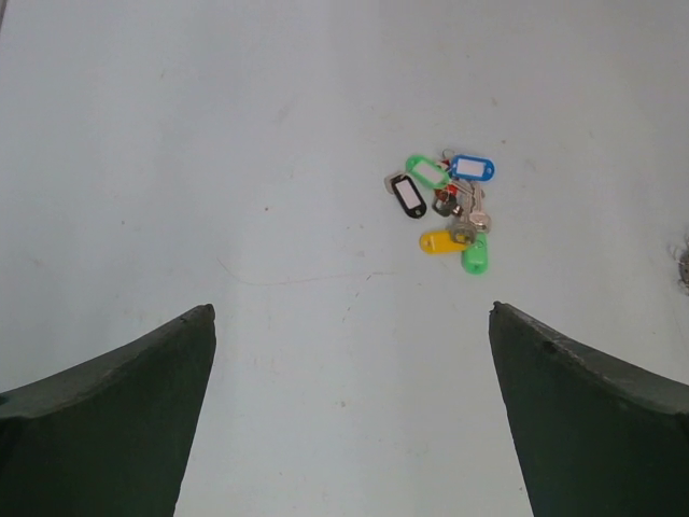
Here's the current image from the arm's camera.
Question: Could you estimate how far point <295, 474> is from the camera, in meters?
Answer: 0.370 m.

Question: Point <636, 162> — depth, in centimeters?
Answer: 49.8 cm.

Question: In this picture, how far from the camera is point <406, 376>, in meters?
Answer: 0.403 m.

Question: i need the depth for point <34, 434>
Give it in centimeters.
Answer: 6.7 cm.

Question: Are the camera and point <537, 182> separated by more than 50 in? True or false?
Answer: False.

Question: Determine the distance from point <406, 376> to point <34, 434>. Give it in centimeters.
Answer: 35.8 cm.

